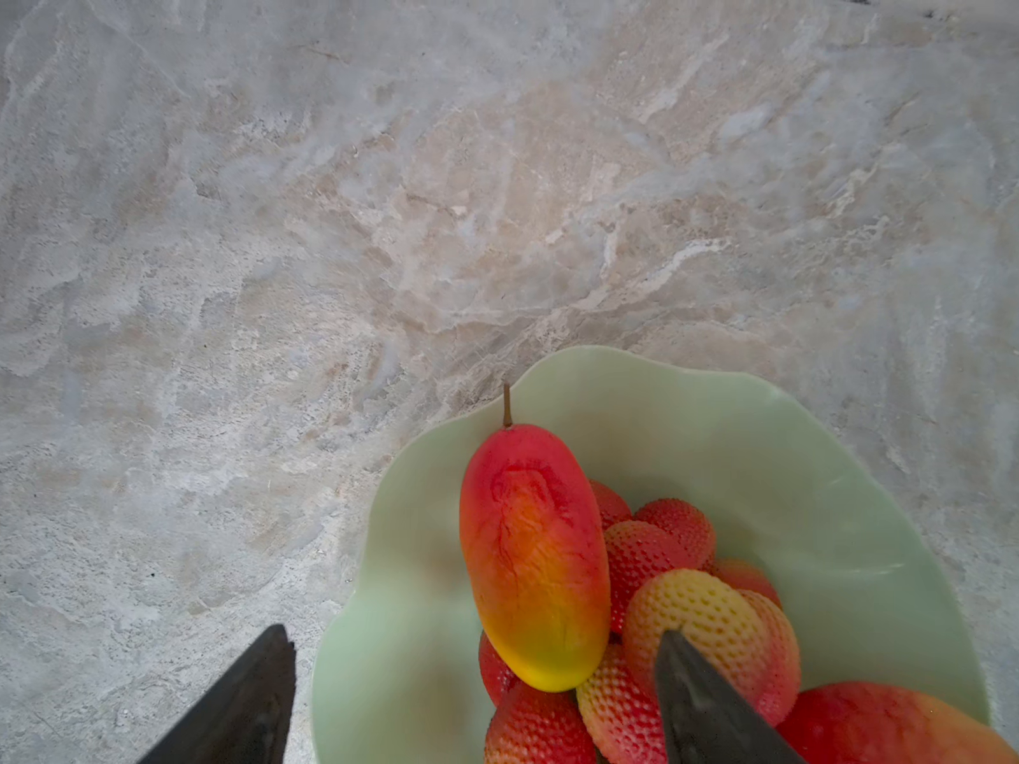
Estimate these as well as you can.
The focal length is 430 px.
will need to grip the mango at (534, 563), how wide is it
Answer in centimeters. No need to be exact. 4 centimeters
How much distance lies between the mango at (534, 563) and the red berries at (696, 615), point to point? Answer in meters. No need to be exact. I get 0.05 meters.
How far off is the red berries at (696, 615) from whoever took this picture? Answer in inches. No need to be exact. Roughly 5 inches.
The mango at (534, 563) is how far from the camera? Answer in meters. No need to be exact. Depth: 0.12 meters.
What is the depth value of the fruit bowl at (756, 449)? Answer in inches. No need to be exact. Somewhere near 7 inches.
